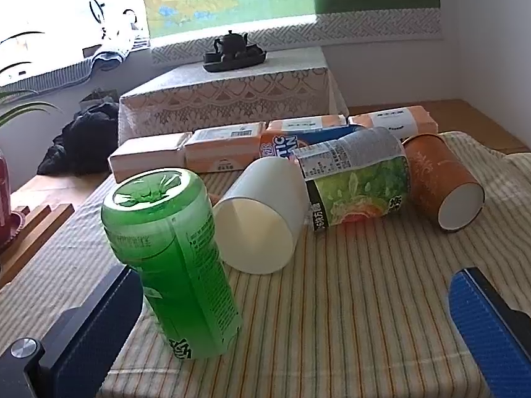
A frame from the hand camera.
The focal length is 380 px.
Question: If the orange cup and the green bottle at (175,262) got mixed up and traded places, where would the orange cup sit relative to the green bottle at (175,262) afterward, left or right?
Answer: left

Question: Suppose the picture is shown in a mirror. Does the orange cup then appear on the left?
Answer: yes

Question: If the green bottle at (175,262) stays put and the labelled bottle at (354,178) is nudged so they separate, which way is the labelled bottle at (354,178) nudged, left or right, as the camera sees it?
Answer: right

Question: A scanner reads this picture one horizontal line at a time, beginning with the bottom line. Which of the green bottle at (175,262) or the orange cup does it reach first?
Answer: the green bottle

